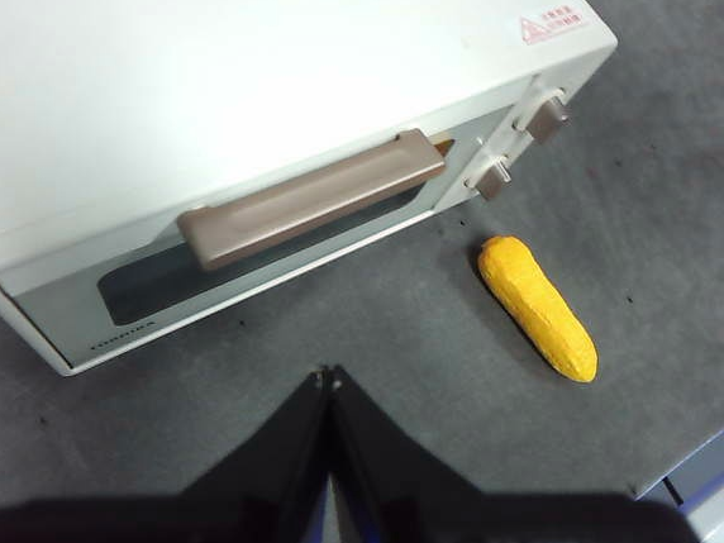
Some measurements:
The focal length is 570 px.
Prompt: To approach the handle from the side away from the corn, do I come in from the left or right, in the camera view?
Response: Left

Prompt: A horizontal scan of the image sees the corn before the handle. At which edge, right or left, does the scan finish?
Response: Left

Prompt: Rebuilding this photo as paper cutout layers, should the corn be placed in front of the handle?
Response: No

Prompt: If you set aside whichever of the handle and the corn is farther from the camera, is the corn what remains?
Response: No

